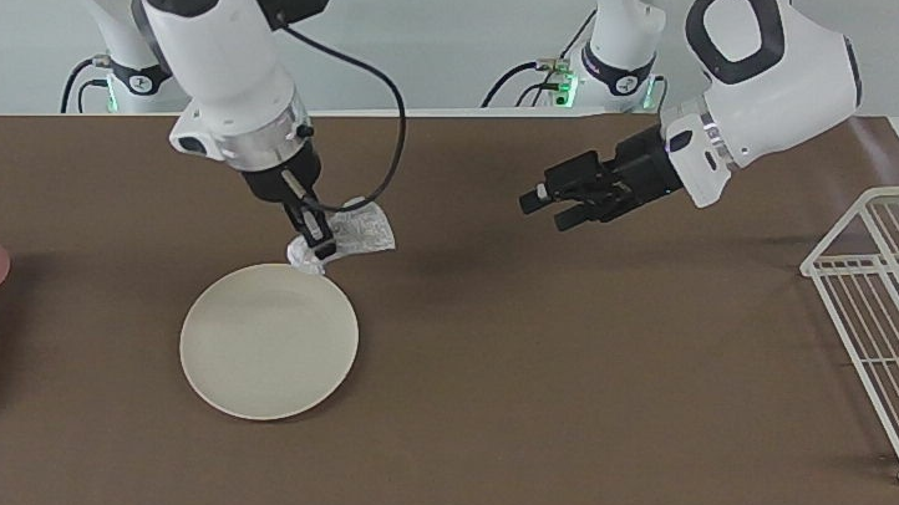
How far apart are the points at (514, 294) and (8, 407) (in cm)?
66.5
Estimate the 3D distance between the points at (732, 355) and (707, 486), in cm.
18.8
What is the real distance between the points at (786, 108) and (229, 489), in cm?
70.9
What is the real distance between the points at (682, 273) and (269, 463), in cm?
62.0
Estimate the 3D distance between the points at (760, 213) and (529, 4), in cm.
91.4
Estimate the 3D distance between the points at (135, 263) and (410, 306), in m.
0.390
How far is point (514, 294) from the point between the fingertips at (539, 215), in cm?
18.4
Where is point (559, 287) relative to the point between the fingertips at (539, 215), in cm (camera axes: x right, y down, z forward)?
6.0, 9.0, 16.3
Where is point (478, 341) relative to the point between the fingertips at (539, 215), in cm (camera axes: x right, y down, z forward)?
-5.8, 15.9, 11.3
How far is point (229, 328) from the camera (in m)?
1.003
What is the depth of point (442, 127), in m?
1.238
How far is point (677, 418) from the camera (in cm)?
94.3
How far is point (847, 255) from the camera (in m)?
1.090
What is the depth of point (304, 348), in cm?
98.6
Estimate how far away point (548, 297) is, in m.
1.046
